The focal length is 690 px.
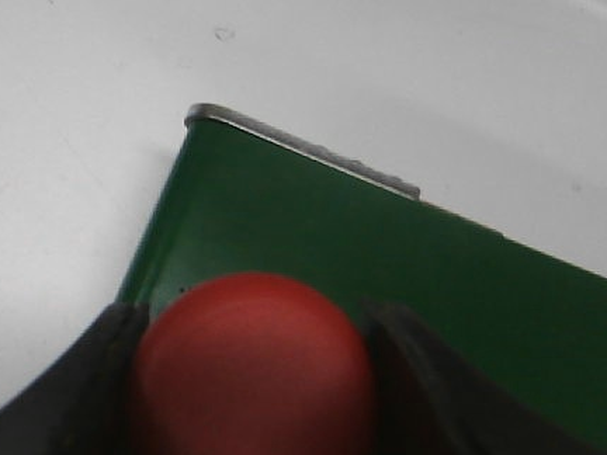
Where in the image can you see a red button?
(256, 407)

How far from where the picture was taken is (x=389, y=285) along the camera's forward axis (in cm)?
22.3

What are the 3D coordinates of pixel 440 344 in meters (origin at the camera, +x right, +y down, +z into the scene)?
(0.020, 0.017, 0.106)

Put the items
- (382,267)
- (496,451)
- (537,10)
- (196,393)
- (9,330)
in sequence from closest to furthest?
(496,451), (196,393), (382,267), (9,330), (537,10)

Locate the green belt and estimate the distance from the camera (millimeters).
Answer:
(361, 266), 222 millimeters

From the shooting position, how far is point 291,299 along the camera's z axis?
0.109 m

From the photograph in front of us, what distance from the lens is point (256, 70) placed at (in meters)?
0.303

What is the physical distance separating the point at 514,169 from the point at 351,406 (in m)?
0.248

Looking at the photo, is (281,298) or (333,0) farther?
(333,0)

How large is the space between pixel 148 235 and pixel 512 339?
0.397 feet

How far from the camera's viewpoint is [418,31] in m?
0.331

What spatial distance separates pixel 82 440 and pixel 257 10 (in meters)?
0.259

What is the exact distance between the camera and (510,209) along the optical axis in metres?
0.323

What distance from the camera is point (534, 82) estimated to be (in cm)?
34.3

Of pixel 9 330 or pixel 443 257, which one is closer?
pixel 443 257

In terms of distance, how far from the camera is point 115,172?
0.902 feet

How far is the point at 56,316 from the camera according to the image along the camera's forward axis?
0.258 m

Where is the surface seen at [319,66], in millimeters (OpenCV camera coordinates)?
(7, -73, 312)

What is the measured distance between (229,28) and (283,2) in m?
0.030
